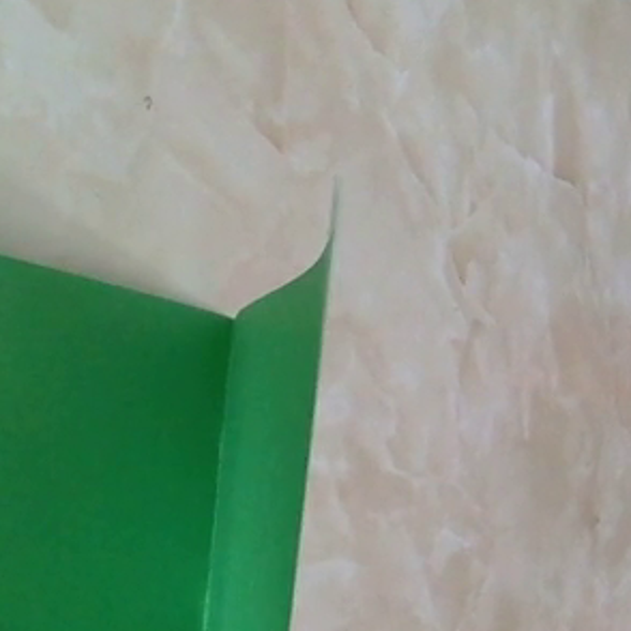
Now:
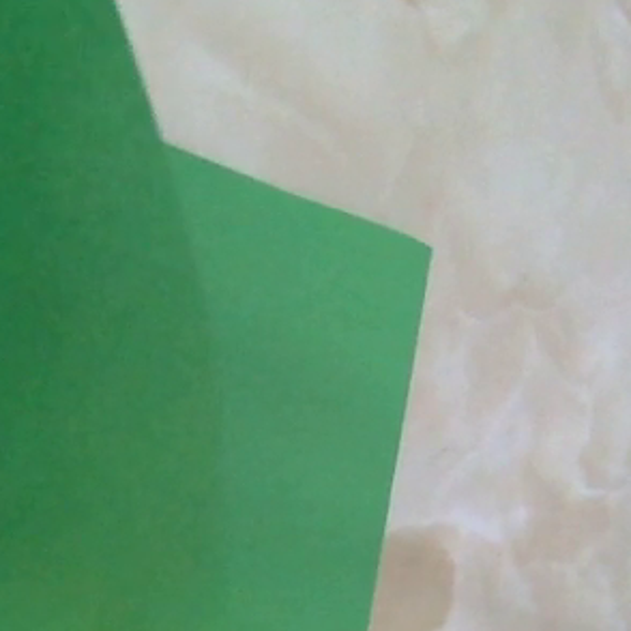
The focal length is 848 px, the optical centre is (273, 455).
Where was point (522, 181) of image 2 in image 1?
[347, 257]
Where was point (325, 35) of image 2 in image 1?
[232, 158]
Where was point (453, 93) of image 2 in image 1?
[304, 200]
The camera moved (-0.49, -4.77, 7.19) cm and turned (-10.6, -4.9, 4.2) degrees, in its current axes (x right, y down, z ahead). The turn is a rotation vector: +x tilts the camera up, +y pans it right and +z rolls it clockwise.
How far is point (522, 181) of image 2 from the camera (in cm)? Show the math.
In image 1: (347, 257)
Lens distortion: small
With the camera's turn undone = (347, 257) rotated by (10.6, 4.9, -4.2) degrees = (406, 71)
Disparity in x = 406 − 522 = -116 px
Pixels from centre = 406 − 273 = 133 px
Depth = (focal length × move right − pixels from centre × move ahead) / disparity = (848 × (-0.49) − 133 × 7.19) / (-116) = (-415.52 − 956.27) / (-116) = -1371.79 / (-116) = 11.8 cm
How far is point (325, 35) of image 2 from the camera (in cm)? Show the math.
In image 1: (232, 158)
Lens distortion: small
With the camera's turn undone = (232, 158) rotated by (10.6, 4.9, -4.2) degrees = (275, -30)
Disparity in y = -30 − 35 = -65 px
Pixels from centre = -30 − 455 = -485 px
Depth = (focal length × move down − pixels from centre × move ahead) / disparity = (848 × (-4.77) − (-485) × 7.19) / (-65) = (-4044.96 − (-3487.15)) / (-65) = -557.81 / (-65) = 8.6 cm
